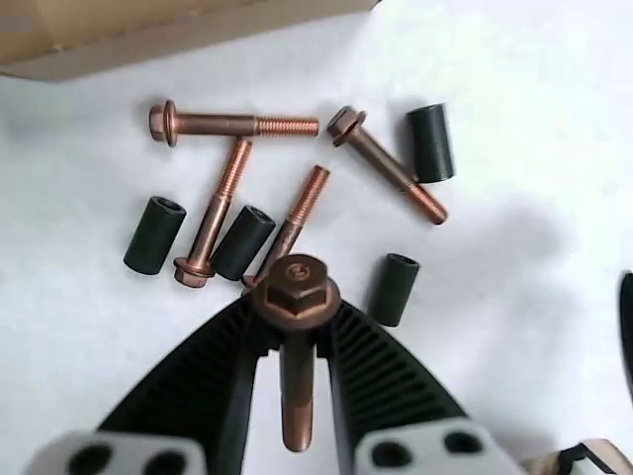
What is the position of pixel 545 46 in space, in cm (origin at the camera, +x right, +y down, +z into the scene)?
(11.3, -9.5, 22.2)

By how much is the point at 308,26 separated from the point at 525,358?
0.22 m

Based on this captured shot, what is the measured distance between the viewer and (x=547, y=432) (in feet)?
0.88

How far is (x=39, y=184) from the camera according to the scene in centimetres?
22.6

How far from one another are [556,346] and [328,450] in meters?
0.14

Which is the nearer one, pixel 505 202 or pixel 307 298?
pixel 307 298

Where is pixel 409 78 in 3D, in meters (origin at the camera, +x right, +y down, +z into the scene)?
(0.046, -0.079, 0.223)

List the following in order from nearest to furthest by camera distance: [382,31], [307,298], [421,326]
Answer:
[307,298]
[382,31]
[421,326]

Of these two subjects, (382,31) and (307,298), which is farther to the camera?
(382,31)

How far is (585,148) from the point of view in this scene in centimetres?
23.5

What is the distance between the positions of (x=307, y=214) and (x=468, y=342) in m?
0.12

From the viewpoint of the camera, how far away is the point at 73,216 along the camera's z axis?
0.23 metres

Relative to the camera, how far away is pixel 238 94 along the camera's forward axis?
22.1 centimetres

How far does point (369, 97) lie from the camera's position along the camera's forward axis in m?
0.22

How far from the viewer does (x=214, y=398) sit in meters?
0.09

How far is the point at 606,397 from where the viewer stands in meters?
0.27

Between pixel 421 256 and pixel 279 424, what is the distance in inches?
5.01

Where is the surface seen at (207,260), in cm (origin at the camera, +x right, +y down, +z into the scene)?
(-5.7, 1.2, 23.2)

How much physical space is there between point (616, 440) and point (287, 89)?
0.29m

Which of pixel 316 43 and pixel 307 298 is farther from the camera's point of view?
pixel 316 43

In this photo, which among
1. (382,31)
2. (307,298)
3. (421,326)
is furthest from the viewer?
(421,326)

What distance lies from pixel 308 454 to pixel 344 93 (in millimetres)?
206

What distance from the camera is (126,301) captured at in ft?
0.79
